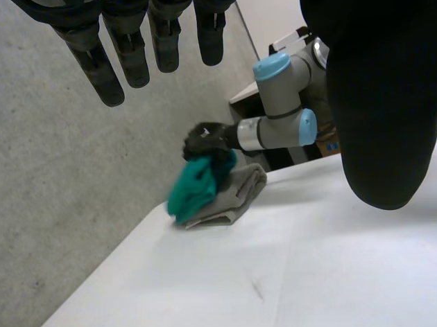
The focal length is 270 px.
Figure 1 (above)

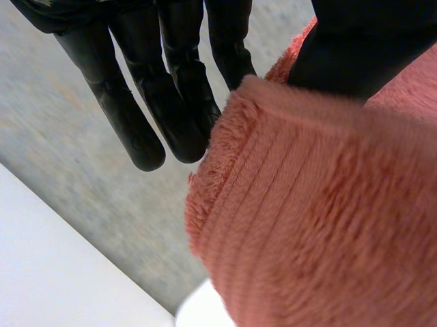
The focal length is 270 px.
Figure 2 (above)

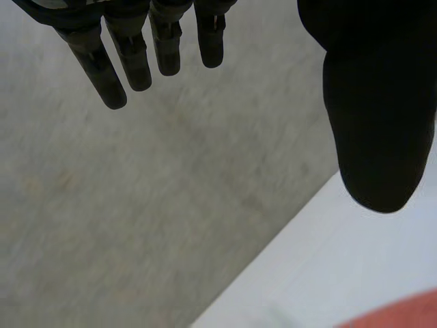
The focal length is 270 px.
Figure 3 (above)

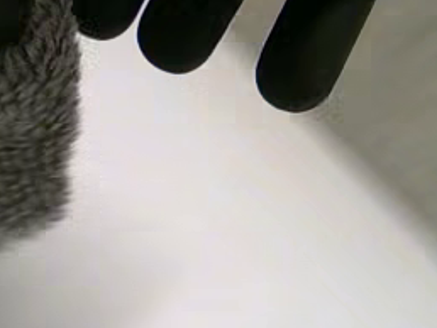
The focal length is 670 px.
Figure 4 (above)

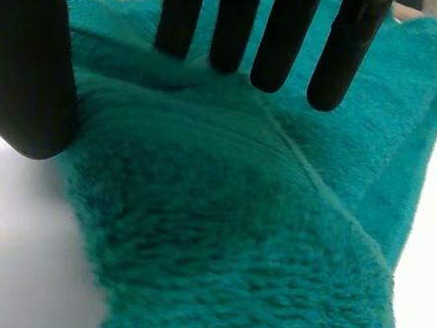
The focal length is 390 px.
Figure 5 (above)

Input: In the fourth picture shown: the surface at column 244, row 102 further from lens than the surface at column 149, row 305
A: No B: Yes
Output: B: Yes
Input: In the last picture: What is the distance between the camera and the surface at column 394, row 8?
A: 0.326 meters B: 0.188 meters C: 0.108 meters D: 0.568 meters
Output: D: 0.568 meters
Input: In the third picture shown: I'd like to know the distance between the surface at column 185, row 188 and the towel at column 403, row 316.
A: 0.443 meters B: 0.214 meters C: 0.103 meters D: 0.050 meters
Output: A: 0.443 meters
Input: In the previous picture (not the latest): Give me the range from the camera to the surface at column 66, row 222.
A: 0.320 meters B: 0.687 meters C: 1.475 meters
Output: A: 0.320 meters
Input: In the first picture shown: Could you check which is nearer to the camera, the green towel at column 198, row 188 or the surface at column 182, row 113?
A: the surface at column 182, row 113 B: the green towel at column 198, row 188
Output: B: the green towel at column 198, row 188
